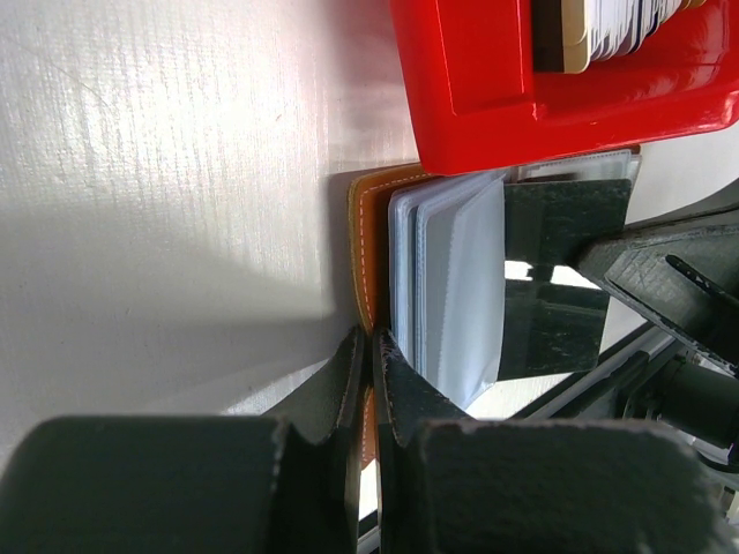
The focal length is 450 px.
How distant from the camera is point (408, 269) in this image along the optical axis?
132 mm

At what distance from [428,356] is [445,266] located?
2.9 centimetres

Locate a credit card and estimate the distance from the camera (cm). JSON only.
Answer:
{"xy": [566, 225], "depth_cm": 16.3}

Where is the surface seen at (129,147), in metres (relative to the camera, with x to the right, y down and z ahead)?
(-0.047, -0.027, 0.087)

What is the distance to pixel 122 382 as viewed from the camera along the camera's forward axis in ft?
0.33

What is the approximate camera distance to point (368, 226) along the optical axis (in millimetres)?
130

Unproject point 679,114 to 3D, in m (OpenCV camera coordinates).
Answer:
(0.069, -0.038, 0.100)

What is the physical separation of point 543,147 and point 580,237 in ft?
0.26

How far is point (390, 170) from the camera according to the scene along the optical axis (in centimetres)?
13.1

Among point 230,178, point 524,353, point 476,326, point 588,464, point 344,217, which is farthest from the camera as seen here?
point 524,353

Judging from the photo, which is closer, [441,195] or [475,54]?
[475,54]

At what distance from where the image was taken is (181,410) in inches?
4.42

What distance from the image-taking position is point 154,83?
87mm

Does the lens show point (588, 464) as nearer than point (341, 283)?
Yes

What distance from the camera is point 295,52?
103 millimetres

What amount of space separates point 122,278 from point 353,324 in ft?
0.23

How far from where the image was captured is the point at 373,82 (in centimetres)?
11.9

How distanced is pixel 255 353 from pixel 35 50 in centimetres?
7.9
